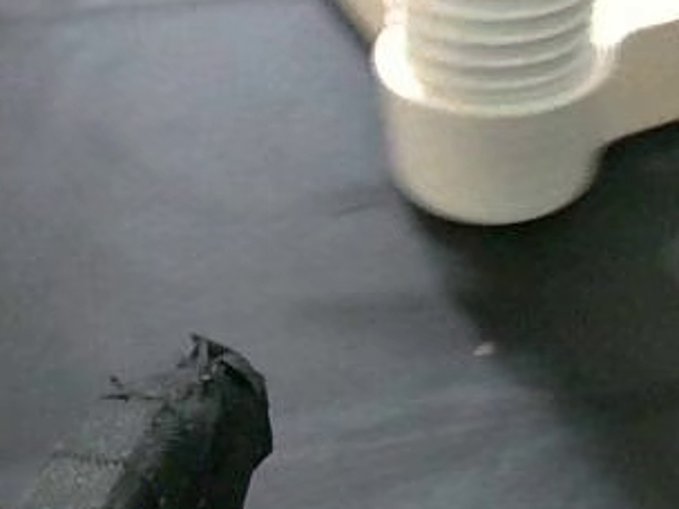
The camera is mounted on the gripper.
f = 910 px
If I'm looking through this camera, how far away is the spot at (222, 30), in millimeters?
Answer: In this image, the depth of the spot at (222, 30) is roughly 318 mm.
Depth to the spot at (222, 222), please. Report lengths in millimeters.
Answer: The depth of the spot at (222, 222) is 240 mm.
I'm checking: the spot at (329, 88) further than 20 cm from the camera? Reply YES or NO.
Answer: YES
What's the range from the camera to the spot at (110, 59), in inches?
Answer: Seen from the camera, the spot at (110, 59) lies at a depth of 12.2 in.
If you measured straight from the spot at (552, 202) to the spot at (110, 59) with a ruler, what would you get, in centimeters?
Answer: The direct distance between the spot at (552, 202) and the spot at (110, 59) works out to 16.5 cm.
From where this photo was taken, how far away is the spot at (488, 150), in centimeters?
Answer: The spot at (488, 150) appears at a camera distance of 20.1 cm.
